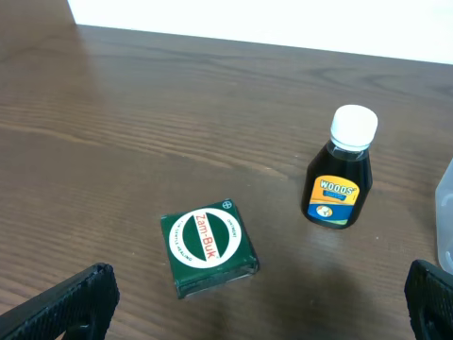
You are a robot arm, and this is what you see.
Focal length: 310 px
1. Do you agree or disagree: the gripper isn't to the right of the dark bottle at pixel (339, 171) in the wrist camera image.
Agree
2. To get rid of the white cap at pixel (356, 119) with a single half-width crop, which side should I cut away, right or left?
Right
